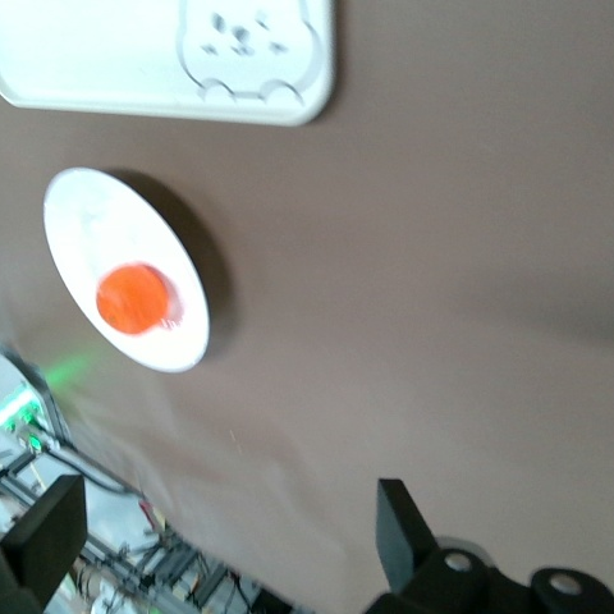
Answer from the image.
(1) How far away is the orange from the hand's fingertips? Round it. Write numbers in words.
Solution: thirty-five centimetres
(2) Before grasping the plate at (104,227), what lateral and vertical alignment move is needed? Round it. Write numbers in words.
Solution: sixteen centimetres to the left, ten centimetres up
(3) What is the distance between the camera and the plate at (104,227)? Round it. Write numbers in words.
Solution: fifty-one centimetres
